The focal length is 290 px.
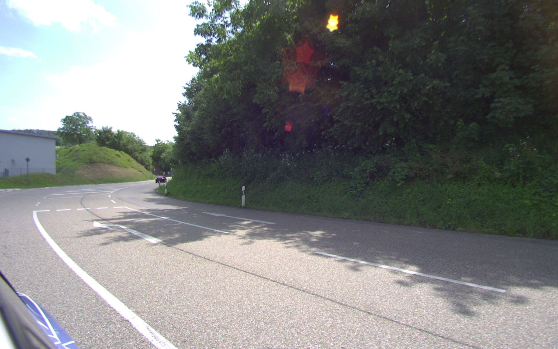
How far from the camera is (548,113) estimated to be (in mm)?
9741

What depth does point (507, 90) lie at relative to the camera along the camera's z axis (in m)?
9.61

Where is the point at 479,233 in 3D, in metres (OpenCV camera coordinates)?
(5.23, 1.48, 7.41)

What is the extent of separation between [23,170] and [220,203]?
40.9m

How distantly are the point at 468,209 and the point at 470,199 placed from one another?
1.66 feet

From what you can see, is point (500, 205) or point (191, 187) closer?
point (500, 205)

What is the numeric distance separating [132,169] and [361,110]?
254 ft

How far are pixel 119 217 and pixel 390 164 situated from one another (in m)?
10.6

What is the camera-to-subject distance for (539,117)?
10000 millimetres

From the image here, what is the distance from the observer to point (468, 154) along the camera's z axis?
10.2 m

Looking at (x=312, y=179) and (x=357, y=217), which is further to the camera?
(x=312, y=179)

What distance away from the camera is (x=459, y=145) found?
422 inches

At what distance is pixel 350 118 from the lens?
45.7ft

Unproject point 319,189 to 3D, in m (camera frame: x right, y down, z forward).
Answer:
(2.03, 0.69, 13.21)

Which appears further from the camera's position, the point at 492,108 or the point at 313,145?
the point at 313,145

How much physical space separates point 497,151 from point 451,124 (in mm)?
2219

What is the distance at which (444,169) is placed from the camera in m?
10.5

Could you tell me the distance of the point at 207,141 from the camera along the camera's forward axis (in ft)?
71.3

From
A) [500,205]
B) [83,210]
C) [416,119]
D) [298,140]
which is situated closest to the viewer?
[500,205]

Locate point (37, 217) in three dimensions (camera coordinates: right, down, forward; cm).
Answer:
(-881, 161, 1078)

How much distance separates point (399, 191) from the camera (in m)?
10.6

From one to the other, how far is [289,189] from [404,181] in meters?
5.71

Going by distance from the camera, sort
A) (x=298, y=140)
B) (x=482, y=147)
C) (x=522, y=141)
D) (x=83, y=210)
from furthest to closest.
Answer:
(x=298, y=140)
(x=83, y=210)
(x=482, y=147)
(x=522, y=141)
